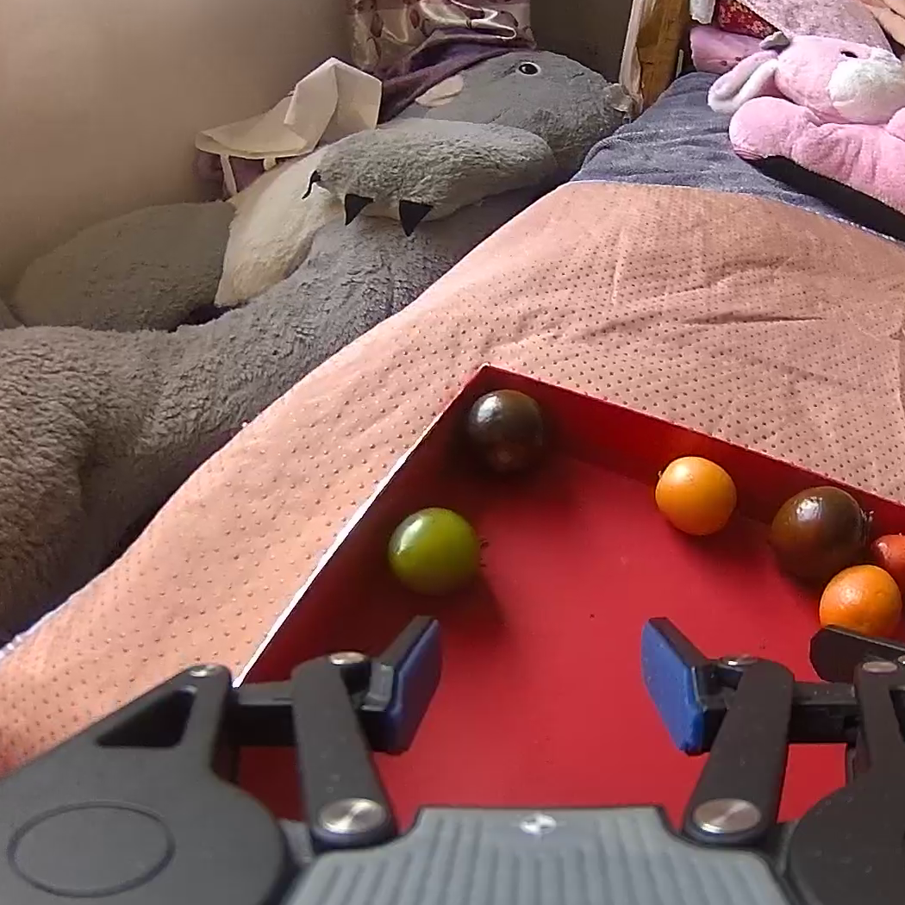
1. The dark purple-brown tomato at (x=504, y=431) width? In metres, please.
0.034 m
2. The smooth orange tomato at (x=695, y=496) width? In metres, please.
0.035 m
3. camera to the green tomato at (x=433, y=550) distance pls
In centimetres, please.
20.7 cm
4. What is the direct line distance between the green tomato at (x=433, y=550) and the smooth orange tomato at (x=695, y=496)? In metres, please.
0.107 m
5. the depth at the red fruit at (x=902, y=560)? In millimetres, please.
235 mm
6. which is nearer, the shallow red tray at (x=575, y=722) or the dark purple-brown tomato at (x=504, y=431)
the shallow red tray
